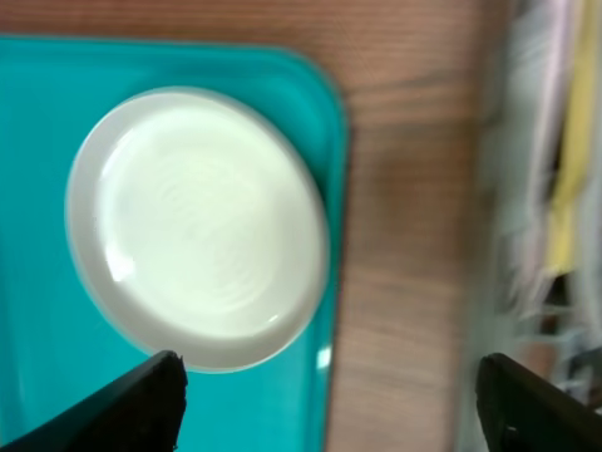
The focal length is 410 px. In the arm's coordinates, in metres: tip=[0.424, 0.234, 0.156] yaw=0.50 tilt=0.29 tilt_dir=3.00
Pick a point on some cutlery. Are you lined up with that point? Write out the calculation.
Cutlery: at (578, 138)
Spot straight below the gripper: (393, 218)
Offset right in the picture ~ 0.085 m
Offset up in the picture ~ 0.049 m
Picture right, in the arm's axes = (cos(yaw), sin(yaw)) = (cos(0.50), sin(0.50)) = (0.878, 0.479)
Picture up, in the arm's axes = (-sin(yaw), cos(yaw)) = (-0.479, 0.878)
Move = offset right * picture right + offset up * picture up = 0.085 * (0.878, 0.479) + 0.049 * (-0.479, 0.878) = (0.051, 0.084) m
Target = tip + move = (0.424, 0.234) + (0.051, 0.084) = (0.475, 0.318) m
Length of the move = sqrt(0.051**2 + 0.084**2) = 0.098 m
Lined up (within 0.02 m)? 0.098 >= 0.02, so no
